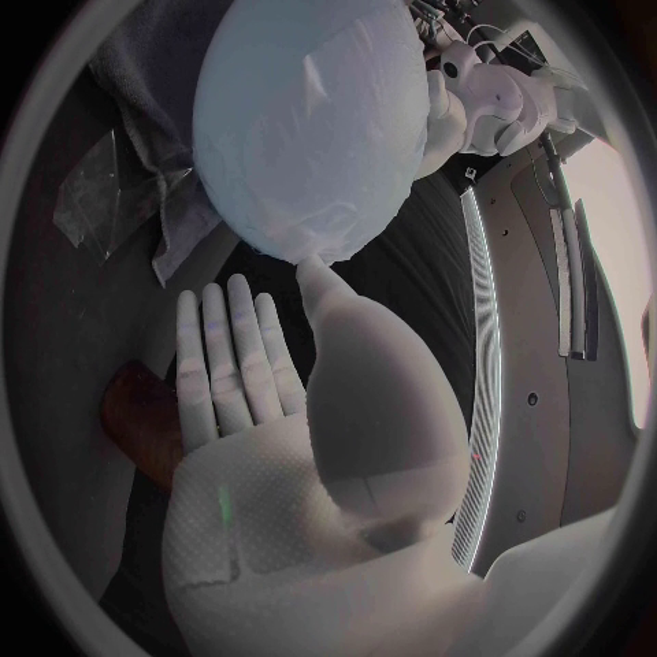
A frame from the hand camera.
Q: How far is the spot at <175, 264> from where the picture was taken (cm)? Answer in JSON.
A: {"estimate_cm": 16.4}
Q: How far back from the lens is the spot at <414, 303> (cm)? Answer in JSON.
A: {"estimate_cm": 90.5}
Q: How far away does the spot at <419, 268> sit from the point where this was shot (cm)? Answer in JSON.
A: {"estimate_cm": 99.8}
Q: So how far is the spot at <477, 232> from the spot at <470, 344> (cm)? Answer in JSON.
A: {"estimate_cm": 118.4}
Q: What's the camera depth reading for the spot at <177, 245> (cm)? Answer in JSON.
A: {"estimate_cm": 15.3}
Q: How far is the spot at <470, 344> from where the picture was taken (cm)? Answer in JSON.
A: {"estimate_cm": 105.9}
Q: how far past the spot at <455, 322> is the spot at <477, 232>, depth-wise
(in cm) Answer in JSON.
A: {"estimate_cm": 44.7}
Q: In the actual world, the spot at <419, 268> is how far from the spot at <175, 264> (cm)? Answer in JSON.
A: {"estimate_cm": 113.9}
